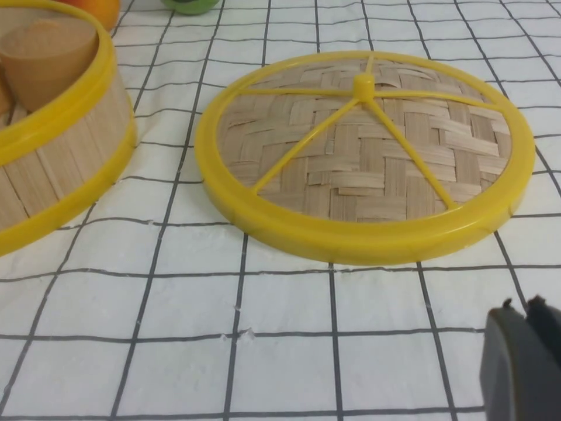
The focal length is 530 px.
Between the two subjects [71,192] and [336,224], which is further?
[71,192]

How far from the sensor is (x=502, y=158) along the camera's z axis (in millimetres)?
314

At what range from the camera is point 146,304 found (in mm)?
279

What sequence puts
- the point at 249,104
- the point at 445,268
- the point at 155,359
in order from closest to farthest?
1. the point at 155,359
2. the point at 445,268
3. the point at 249,104

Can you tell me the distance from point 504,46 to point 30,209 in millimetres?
400

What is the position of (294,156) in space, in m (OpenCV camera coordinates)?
(0.009, -0.032, 0.318)

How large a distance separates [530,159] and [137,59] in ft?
1.128

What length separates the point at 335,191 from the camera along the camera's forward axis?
0.977 feet

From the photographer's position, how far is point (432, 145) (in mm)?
315

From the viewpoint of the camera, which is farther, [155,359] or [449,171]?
[449,171]

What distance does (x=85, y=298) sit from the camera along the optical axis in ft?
0.932

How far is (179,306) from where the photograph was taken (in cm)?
27.7

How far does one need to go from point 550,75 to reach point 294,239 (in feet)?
0.920

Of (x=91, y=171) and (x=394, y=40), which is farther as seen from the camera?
(x=394, y=40)

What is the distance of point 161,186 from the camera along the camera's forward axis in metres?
0.349

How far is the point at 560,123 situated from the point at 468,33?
0.516 ft

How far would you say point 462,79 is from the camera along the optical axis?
389 millimetres

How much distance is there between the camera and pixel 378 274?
28.2 cm

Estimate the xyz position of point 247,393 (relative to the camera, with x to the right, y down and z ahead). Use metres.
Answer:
(-0.015, 0.082, 0.237)

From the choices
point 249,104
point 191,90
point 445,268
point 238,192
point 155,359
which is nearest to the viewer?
point 155,359

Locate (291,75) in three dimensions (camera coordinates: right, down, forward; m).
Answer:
(0.009, -0.101, 0.401)

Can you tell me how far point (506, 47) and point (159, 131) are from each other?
310mm

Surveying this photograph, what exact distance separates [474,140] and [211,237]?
0.171 metres
